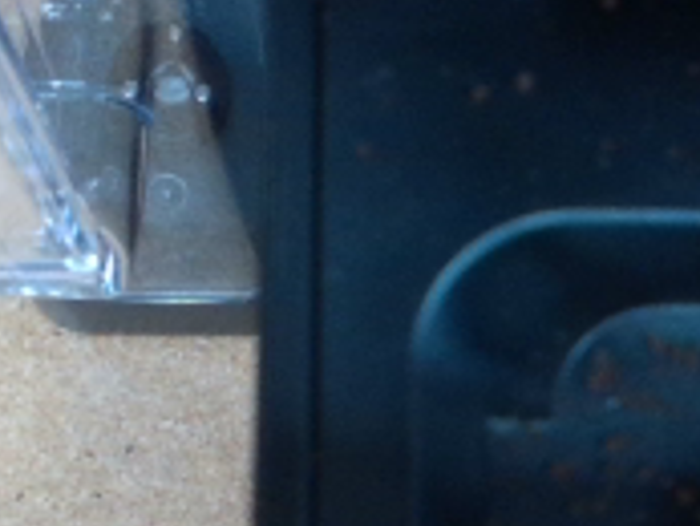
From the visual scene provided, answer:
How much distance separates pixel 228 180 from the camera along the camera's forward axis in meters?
0.30

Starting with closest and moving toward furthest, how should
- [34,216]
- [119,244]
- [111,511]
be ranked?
[34,216], [119,244], [111,511]

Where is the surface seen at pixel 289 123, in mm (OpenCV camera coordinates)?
(-3, -7, 67)

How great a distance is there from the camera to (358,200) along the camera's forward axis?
6.5cm

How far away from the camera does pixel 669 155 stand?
0.220ft

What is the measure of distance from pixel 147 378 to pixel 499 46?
0.28 m

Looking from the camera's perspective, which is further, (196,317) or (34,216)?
(196,317)

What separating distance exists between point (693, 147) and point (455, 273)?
0.01m

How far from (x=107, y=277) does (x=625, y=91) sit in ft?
0.44

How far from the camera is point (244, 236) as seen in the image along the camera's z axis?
12.11 inches

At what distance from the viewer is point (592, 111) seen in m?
0.07

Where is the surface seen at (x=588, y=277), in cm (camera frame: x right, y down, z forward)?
(1.4, 0.1, 6.9)

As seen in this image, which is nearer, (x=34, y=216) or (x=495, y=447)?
(x=495, y=447)

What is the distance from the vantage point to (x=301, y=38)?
6.9 cm

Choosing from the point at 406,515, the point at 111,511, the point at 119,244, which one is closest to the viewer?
the point at 406,515

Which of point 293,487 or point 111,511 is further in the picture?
point 111,511

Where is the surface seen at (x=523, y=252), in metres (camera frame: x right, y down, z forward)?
(0.009, -0.001, 0.066)

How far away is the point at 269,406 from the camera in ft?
0.20

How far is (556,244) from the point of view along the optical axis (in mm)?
67

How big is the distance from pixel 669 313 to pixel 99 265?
0.13 meters

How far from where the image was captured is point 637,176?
0.218 ft
